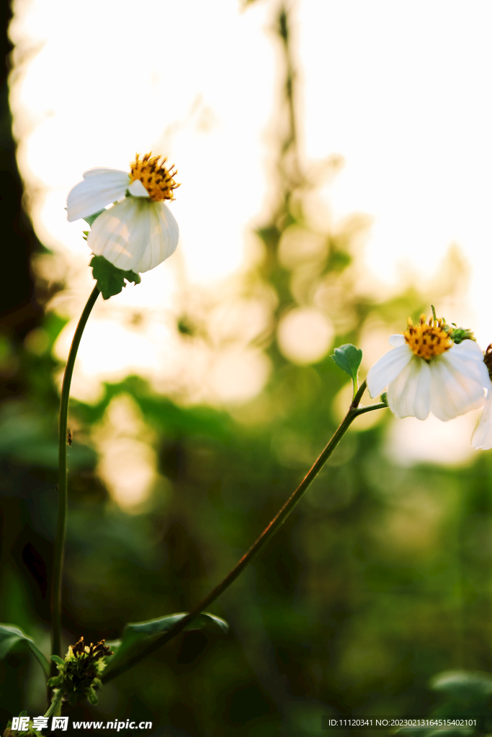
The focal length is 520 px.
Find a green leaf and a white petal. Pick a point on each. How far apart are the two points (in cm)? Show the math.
Green leaf: at (155, 630), depth: about 9.3 cm
White petal: at (134, 234), depth: about 8.3 cm
Gap across the image: about 6.8 cm
Depth gap = 9.3 - 8.3 = 1.0 cm
Straight-line distance = sqrt(gap across the image^2 + depth gap^2) = sqrt(6.8^2 + 1.0^2) = 6.9 cm
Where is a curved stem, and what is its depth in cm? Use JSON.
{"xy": [63, 483], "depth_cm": 8.5}
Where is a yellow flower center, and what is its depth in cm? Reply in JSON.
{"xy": [154, 176], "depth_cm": 8.6}
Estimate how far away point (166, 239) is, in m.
0.085
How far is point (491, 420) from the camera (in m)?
0.086
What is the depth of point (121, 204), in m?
0.085
